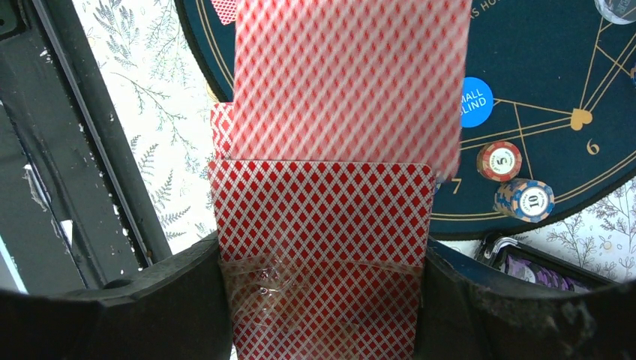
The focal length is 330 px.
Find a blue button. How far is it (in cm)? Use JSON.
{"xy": [478, 99], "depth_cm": 32.6}
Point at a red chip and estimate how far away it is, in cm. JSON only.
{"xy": [499, 154], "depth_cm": 32.4}
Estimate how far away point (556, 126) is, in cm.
33.5
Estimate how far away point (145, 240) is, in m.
0.34
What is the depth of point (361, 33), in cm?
8.5
